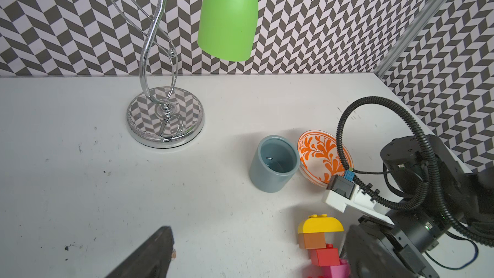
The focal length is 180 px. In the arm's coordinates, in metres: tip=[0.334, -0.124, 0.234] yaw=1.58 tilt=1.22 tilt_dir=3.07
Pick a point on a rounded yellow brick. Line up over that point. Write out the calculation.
Rounded yellow brick: pixel (320, 225)
Going straight down, the gripper lands at: (215, 277)
Error right in the image ≈ 0.157 m
Error up in the image ≈ 0.063 m
Image right, in the arm's axes = (cos(yaw), sin(yaw)) = (cos(1.58), sin(1.58)) = (-0.009, 1.000)
Image up, in the arm's axes = (-sin(yaw), cos(yaw)) = (-1.000, -0.009)
Move = error right × image right + error up × image up = 0.157 × (-0.009, 1.000) + 0.063 × (-1.000, -0.009) = (-0.064, 0.156) m
Goal = tip + move = (0.334, -0.124) + (-0.064, 0.156) = (0.270, 0.032) m
Distance to move = √((-0.064)² + 0.156²) = 0.169 m
Lined up already (within 0.02 m)? 0.169 ≥ 0.02, so no
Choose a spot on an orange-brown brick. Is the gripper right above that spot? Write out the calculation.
Orange-brown brick: pixel (311, 241)
Going straight down, the gripper lands at: (215, 277)
Error right in the image ≈ 0.140 m
Error up in the image ≈ 0.043 m
Image right, in the arm's axes = (cos(yaw), sin(yaw)) = (cos(1.58), sin(1.58)) = (-0.009, 1.000)
Image up, in the arm's axes = (-sin(yaw), cos(yaw)) = (-1.000, -0.009)
Move = error right × image right + error up × image up = 0.140 × (-0.009, 1.000) + 0.043 × (-1.000, -0.009) = (-0.044, 0.140) m
Goal = tip + move = (0.334, -0.124) + (-0.044, 0.140) = (0.290, 0.016) m
Distance to move = √((-0.044)² + 0.140²) = 0.147 m
Lined up (within 0.02 m)? 0.147 ≥ 0.02, so no
